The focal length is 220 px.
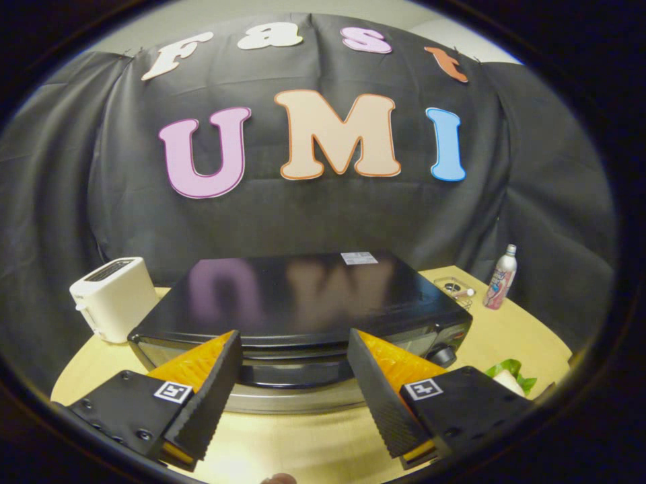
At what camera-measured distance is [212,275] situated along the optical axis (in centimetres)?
27.3

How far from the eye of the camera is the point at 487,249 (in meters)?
0.796

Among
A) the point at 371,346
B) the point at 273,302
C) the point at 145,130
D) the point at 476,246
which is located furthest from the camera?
the point at 476,246

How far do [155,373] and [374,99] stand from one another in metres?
0.816

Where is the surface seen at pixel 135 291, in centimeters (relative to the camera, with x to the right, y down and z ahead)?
(-41.2, 12.3, 34.6)

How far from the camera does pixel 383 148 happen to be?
61.3 cm

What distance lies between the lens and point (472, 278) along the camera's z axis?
0.634 meters

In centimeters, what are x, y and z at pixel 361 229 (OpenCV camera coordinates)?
(12.0, -4.5, 68.7)

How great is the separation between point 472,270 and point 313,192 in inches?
30.81

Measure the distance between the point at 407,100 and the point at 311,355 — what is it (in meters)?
0.850

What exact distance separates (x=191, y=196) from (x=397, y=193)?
2.084ft

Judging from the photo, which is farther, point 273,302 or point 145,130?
point 145,130

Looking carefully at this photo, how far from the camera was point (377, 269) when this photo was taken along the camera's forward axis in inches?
11.65

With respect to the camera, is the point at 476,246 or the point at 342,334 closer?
the point at 342,334

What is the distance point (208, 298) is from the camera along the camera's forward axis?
0.212 m

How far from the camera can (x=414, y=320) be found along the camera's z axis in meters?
0.177

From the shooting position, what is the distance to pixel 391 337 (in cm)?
16.5

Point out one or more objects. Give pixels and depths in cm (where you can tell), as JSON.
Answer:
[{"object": "control knob", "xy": [443, 353], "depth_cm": 18.1}, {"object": "white toaster", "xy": [113, 296], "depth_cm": 26.6}, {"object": "wooden table", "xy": [295, 444]}, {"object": "bottle", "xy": [501, 277]}]
